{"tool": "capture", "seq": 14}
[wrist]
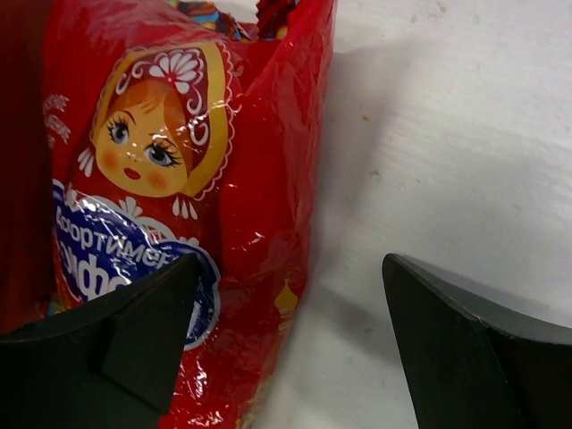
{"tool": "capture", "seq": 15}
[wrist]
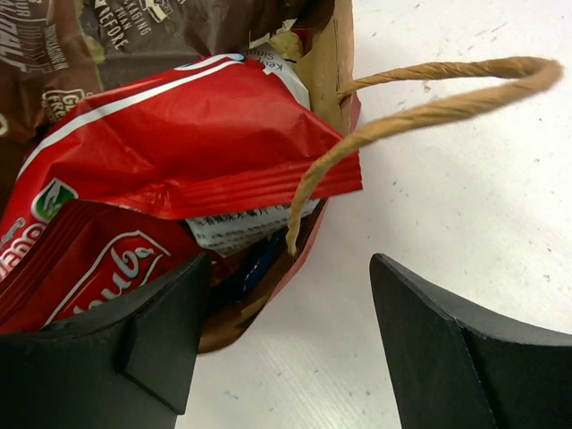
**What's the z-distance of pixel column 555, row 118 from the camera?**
34.4 centimetres

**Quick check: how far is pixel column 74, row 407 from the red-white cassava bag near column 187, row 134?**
10.2 centimetres

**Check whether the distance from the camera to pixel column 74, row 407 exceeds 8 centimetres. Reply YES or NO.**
NO

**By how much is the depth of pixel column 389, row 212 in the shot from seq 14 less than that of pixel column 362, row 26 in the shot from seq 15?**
28.7 centimetres

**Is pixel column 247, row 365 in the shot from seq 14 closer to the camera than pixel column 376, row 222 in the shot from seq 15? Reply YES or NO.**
YES

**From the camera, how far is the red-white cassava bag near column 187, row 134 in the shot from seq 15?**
13.9 centimetres

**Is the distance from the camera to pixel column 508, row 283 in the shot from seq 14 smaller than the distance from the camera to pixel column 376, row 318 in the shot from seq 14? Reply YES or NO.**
YES

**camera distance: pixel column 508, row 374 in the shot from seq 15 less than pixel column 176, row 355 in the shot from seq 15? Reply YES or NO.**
YES

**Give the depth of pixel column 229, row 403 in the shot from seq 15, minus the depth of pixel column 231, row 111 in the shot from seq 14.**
22.5 centimetres

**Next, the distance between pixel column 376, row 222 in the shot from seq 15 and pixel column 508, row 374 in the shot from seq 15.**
30.6 centimetres

